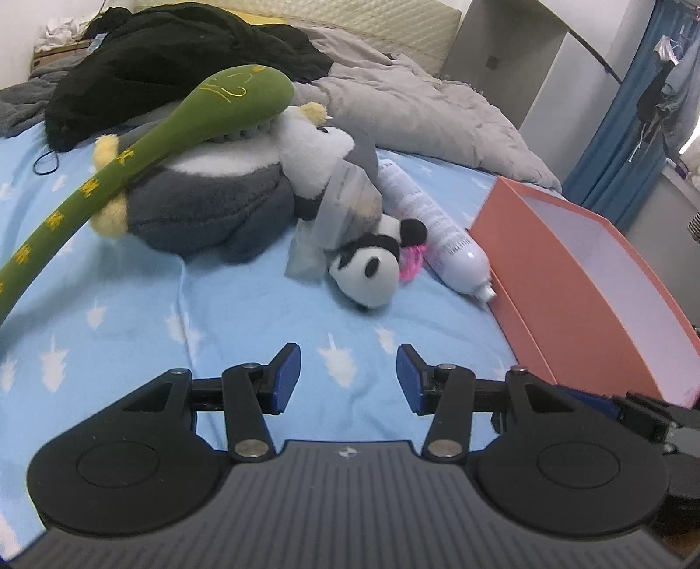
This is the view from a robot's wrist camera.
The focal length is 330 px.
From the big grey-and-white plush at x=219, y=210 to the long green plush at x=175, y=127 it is 0.08 m.
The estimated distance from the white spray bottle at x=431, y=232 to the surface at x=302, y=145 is 0.17 m.
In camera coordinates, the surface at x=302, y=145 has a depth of 0.30 m.
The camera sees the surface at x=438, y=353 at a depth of 0.28 m.
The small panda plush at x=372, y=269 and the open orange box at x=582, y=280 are 0.19 m apart.
